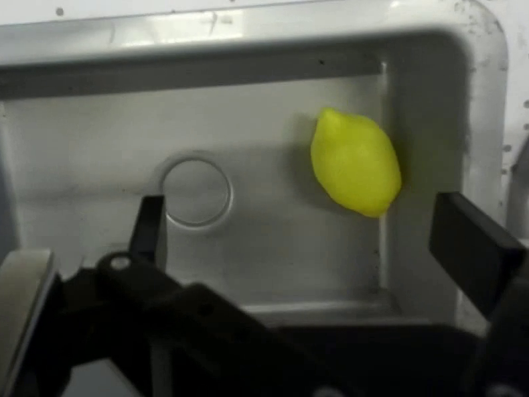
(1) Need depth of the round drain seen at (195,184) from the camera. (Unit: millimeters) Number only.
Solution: 260
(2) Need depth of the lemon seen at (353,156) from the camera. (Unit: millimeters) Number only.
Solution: 228
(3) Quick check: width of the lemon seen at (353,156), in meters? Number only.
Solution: 0.042
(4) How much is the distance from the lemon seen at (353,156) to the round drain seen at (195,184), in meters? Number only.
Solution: 0.083
